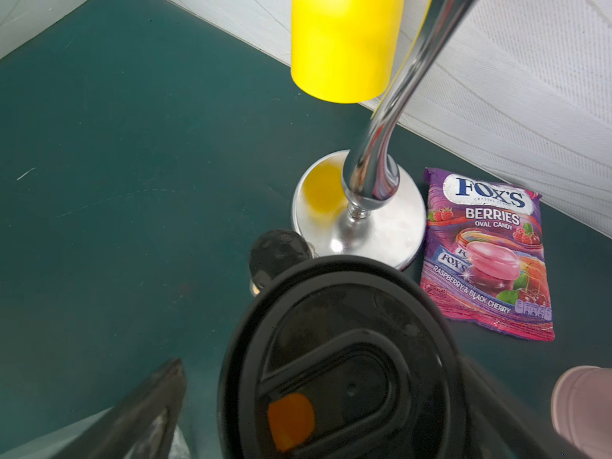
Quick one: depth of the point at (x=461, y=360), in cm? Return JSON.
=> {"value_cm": 8.7}
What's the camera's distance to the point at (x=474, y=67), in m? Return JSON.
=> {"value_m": 0.264}
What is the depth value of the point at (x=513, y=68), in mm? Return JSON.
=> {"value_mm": 246}
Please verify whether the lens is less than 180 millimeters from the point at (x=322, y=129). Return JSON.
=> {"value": false}
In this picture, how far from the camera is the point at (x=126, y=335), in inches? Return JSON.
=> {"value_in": 10.3}
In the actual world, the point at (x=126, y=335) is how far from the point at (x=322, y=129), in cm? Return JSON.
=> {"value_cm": 30.2}
